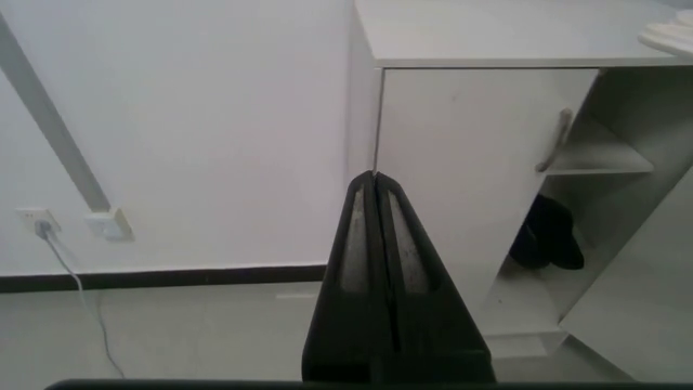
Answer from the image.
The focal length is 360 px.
The estimated depth of the shelf seen at (596, 163) from the camera is 638 millimeters.
From the lens, the surface at (230, 172) is about 841 millimeters away.
Looking at the surface at (552, 215) and the surface at (506, 299), the camera sits closer to the surface at (552, 215).
Along the camera's viewing axis, the surface at (567, 28) is 502 millimeters out.
